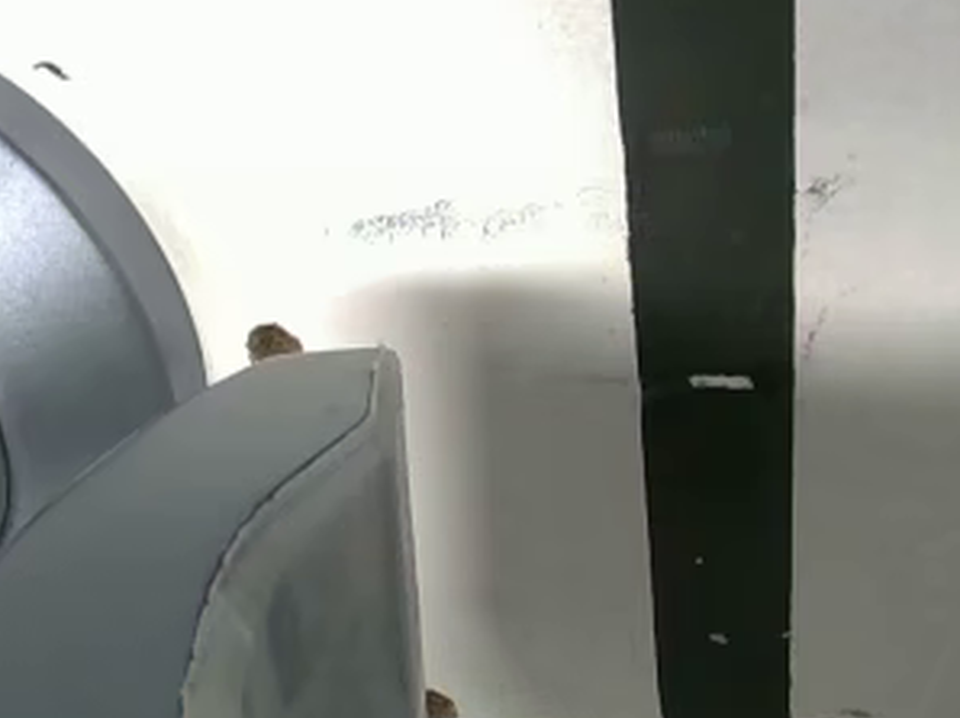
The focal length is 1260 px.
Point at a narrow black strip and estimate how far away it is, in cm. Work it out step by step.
Pixel: (707, 284)
Opposite edges: (629, 232), (794, 226)
Apparent span = sqrt((794 - 629)^2 + (232 - 226)^2) = 165 px
Physical span ≈ 2.0 cm
Distance from the camera = focal length * physical span / apparent span = 1260 * 2.0 / 165 = 15.3 cm
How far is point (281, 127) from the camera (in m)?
0.16
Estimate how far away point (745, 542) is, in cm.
17.9
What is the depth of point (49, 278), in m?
0.17
